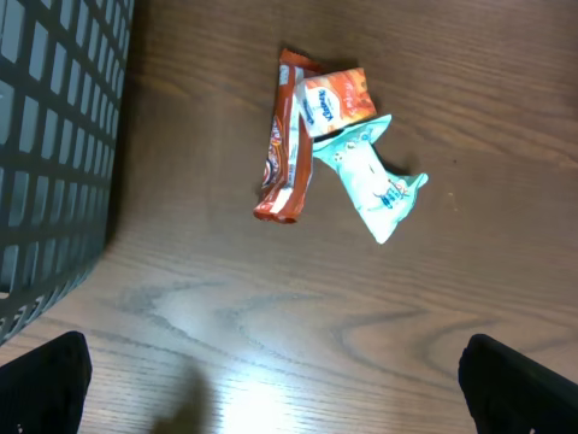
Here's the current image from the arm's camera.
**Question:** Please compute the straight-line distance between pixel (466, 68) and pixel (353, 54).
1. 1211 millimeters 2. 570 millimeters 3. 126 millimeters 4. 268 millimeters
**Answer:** 3. 126 millimeters

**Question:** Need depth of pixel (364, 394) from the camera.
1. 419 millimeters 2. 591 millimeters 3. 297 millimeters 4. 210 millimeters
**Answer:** 1. 419 millimeters

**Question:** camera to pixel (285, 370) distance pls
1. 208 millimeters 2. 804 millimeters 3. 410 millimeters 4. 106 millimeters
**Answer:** 3. 410 millimeters

